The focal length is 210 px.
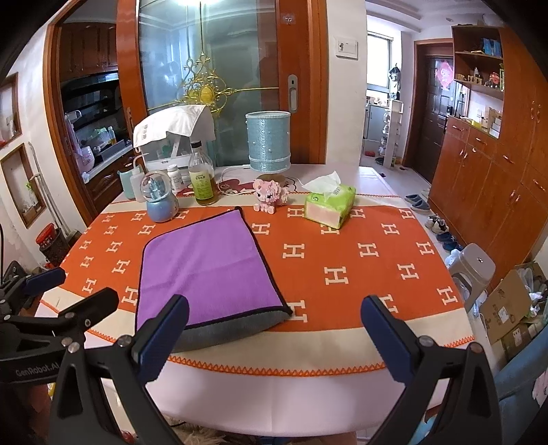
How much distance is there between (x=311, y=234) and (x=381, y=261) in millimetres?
180

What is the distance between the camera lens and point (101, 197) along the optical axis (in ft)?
4.139

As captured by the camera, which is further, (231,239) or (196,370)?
(231,239)

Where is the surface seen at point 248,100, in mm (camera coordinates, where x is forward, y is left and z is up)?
(728, 109, 557)

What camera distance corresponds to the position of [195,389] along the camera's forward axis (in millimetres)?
241

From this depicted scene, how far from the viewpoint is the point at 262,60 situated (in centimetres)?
60.8

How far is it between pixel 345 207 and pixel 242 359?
401 millimetres

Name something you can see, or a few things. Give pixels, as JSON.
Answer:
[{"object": "grey stool", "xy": [474, 266]}]

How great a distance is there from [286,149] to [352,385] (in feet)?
2.016

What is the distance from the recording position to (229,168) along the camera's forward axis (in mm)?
848

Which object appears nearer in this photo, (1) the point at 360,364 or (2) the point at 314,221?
(1) the point at 360,364

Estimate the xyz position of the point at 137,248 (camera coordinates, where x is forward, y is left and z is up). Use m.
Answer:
(0.485, 0.376, -0.036)

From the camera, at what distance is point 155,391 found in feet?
0.743

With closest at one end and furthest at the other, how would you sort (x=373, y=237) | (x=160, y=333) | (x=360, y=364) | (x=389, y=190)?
(x=160, y=333), (x=360, y=364), (x=373, y=237), (x=389, y=190)

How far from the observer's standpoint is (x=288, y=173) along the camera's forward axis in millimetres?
780

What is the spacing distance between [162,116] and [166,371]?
0.795m

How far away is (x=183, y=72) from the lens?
0.626 meters

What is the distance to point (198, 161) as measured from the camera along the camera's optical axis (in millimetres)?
538
